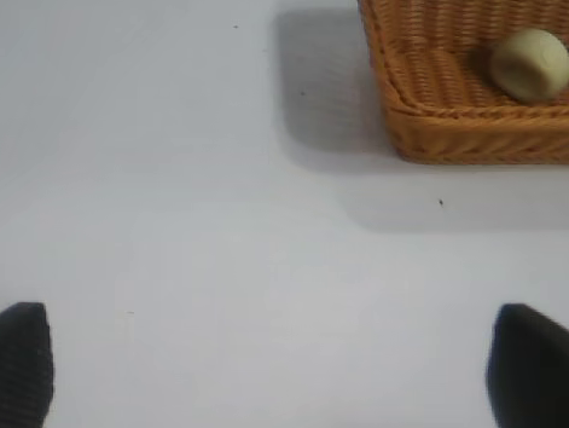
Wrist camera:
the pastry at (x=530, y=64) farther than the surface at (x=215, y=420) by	111 millimetres
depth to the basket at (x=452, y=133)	380 millimetres
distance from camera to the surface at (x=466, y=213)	413 millimetres
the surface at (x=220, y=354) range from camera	350 millimetres
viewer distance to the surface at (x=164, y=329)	357 millimetres
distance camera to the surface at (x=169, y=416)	329 millimetres
